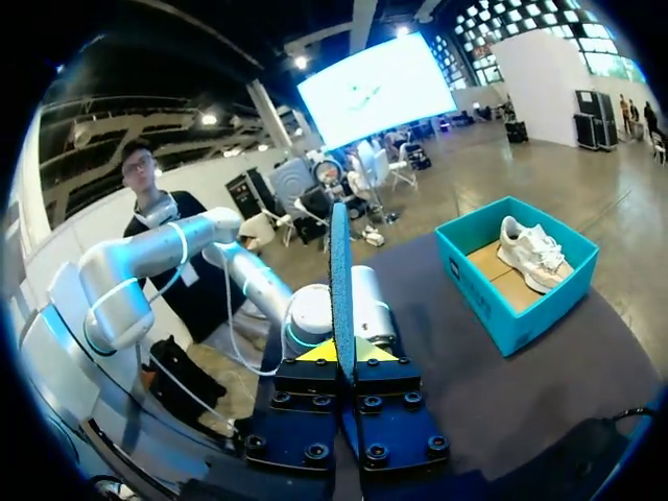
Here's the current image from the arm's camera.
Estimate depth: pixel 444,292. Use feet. Roughly 1.9 ft.
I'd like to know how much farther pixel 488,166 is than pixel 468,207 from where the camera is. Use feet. Pixel 488,166 is farther by 2.2 ft.
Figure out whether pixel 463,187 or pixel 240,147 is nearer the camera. That's pixel 463,187.
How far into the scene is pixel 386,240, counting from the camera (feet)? Roughly 8.5 ft.
